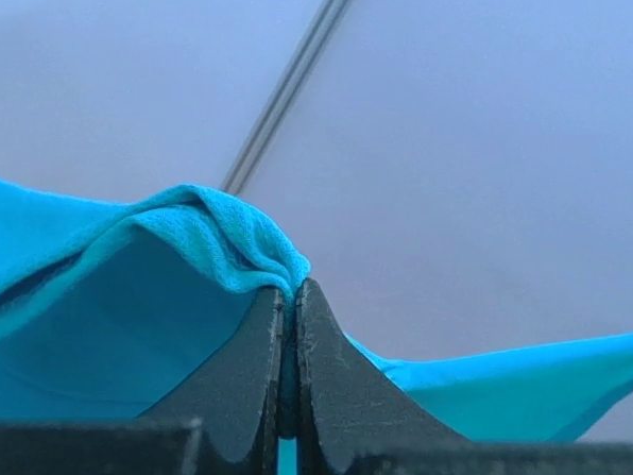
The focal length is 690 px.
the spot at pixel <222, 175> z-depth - 120 centimetres
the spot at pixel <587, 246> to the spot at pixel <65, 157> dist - 72 centimetres
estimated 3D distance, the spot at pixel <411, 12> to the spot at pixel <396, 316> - 46 centimetres
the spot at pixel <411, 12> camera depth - 103 centimetres
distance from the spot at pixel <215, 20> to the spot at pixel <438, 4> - 33 centimetres
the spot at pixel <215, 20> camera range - 97 centimetres
